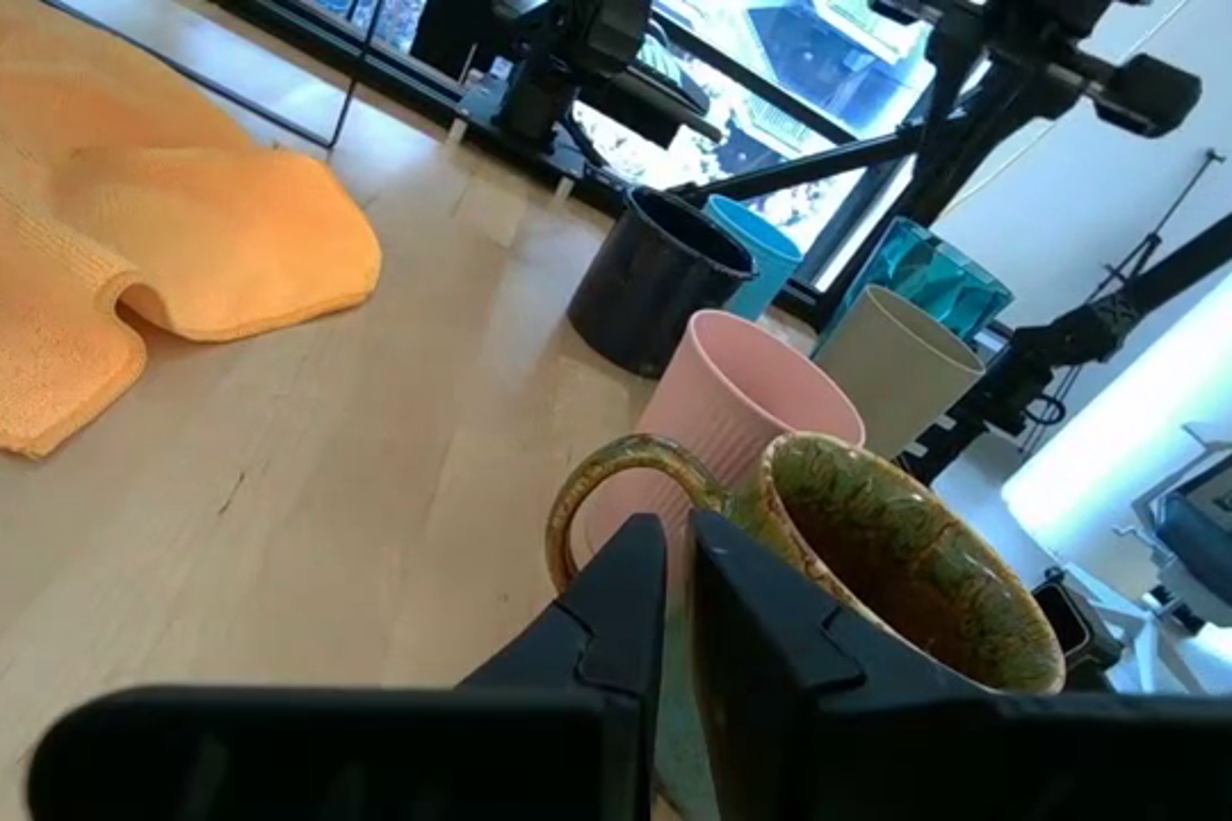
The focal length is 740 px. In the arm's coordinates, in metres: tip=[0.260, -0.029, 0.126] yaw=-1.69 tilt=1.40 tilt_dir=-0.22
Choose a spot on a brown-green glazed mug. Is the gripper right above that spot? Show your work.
Brown-green glazed mug: at (831, 505)
Where the gripper would land: below the image
Offset right in the image ≈ 0.100 m
Offset up in the image ≈ 0.120 m
Image right, in the arm's axes = (cos(yaw), sin(yaw)) = (cos(-1.69), sin(-1.69)) = (-0.119, -0.993)
Image up, in the arm's axes = (-sin(yaw), cos(yaw)) = (0.993, -0.119)
Move = offset right × image right + offset up × image up = 0.100 × (-0.119, -0.993) + 0.120 × (0.993, -0.119) = (0.107, -0.114) m
New position = tip + move = (0.260, -0.029) + (0.107, -0.114) = (0.367, -0.143) m
Distance to move = √(0.107² + (-0.114)²) = 0.156 m
Lined up (within 0.02 m)? 0.156 ≥ 0.02, so no
